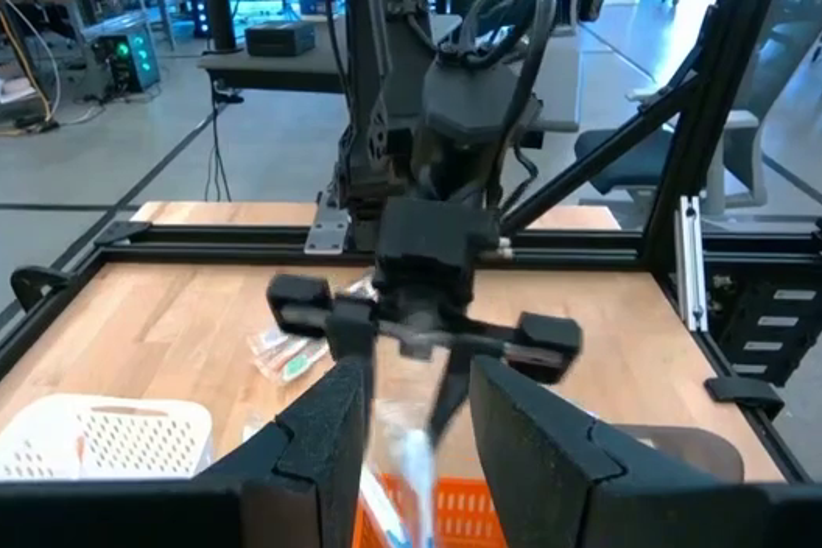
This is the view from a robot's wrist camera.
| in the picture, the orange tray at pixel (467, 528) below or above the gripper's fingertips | below |
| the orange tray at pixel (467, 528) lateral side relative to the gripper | right |
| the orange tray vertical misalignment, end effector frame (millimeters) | down by 230 |
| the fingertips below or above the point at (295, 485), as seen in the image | above |
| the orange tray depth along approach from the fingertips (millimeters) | 181 |
